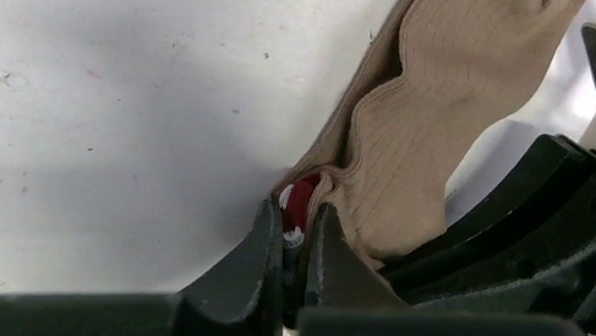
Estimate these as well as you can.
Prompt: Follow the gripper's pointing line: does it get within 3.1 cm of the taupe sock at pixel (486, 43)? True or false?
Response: false

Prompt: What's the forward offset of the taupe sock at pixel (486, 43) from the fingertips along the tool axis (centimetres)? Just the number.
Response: 5.9

